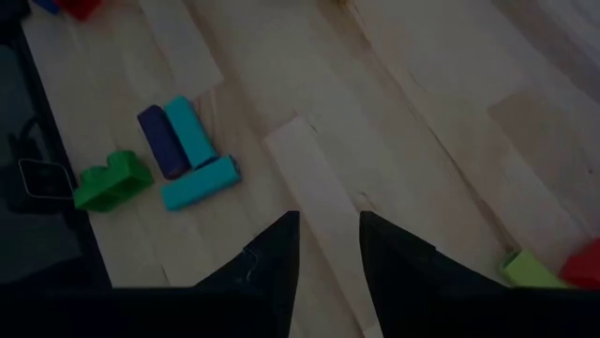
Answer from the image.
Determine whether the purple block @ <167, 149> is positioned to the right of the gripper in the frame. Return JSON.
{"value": false}
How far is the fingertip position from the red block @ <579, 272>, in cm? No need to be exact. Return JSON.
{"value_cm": 22}
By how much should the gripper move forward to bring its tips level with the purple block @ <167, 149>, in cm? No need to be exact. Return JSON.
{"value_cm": 19}
